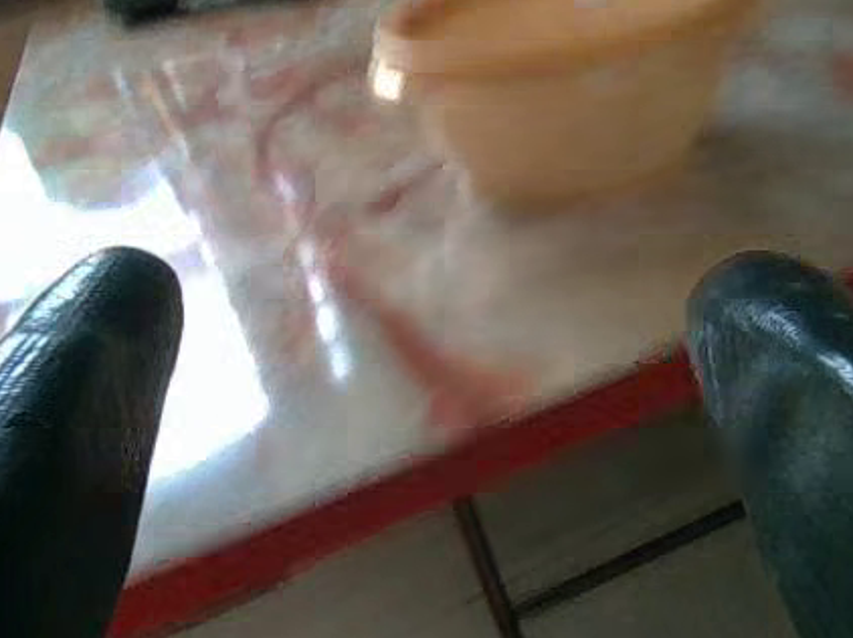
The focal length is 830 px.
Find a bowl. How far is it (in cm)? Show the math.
Location: (562, 65)
Endpoints: (413, 110), (744, 31)
Apparent size = √((744 − 413)² + (110 − 31)²) = 340 px
Physical size ≈ 10.6 cm
Depth = focal length × physical size ÷ apparent size = 830 × 10.6 ÷ 340 = 25.9 cm
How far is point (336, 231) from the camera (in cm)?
29.8
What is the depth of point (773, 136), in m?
0.297
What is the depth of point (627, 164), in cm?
26.7
